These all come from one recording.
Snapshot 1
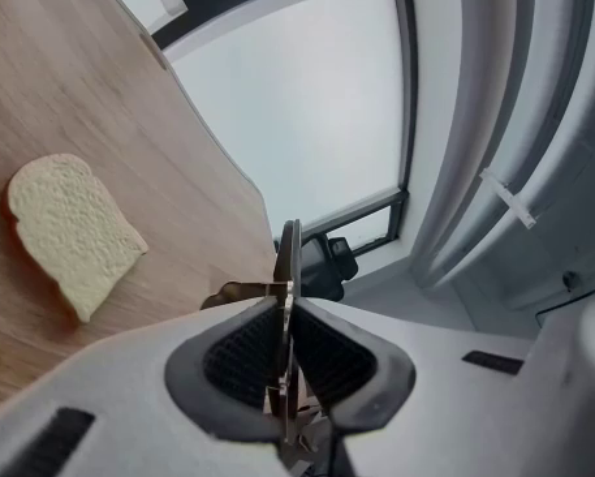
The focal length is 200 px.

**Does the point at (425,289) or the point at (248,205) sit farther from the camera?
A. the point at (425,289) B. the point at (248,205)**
A.

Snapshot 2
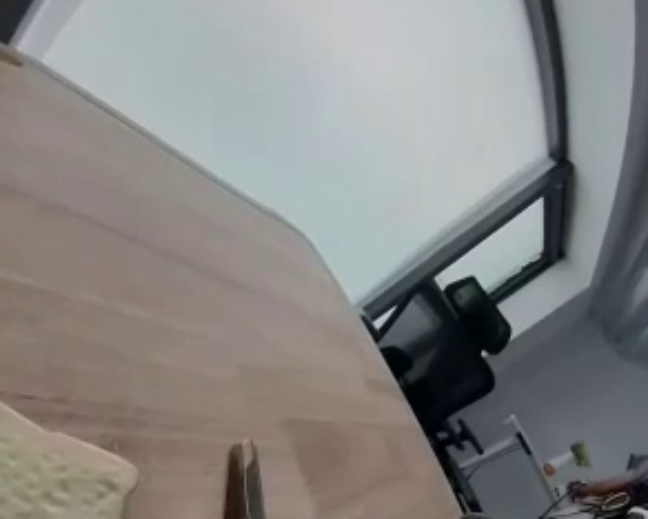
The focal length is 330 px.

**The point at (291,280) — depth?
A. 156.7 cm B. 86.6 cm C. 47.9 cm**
C.

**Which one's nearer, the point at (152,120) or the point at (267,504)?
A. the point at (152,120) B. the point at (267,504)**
B.

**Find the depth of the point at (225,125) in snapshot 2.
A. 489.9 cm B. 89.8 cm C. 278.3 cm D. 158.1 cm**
B.

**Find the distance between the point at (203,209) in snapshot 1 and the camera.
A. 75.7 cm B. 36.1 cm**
B.

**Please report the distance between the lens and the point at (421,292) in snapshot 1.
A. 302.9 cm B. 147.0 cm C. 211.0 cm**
A.

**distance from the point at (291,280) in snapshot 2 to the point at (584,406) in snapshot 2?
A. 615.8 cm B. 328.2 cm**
B.

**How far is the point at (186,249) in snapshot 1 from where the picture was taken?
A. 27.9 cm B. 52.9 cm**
A.

